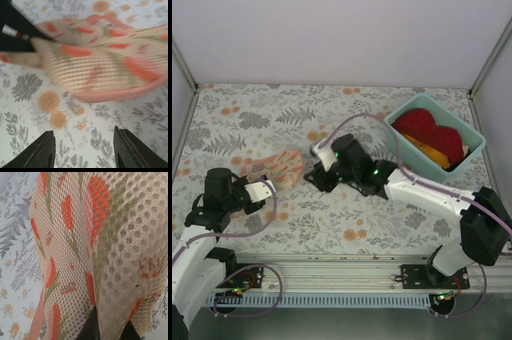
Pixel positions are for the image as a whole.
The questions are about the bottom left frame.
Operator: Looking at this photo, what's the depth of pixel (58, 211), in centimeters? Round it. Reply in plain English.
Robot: Pixel (58, 211) is at a depth of 13 centimeters.
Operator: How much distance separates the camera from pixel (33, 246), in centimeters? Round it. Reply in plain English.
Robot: From the lens, pixel (33, 246) is about 34 centimeters away.
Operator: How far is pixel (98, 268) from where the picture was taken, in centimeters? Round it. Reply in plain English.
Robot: Looking through the camera, pixel (98, 268) is about 6 centimeters away.
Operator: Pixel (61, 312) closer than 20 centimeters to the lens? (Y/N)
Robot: Y
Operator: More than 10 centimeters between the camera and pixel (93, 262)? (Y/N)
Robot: N
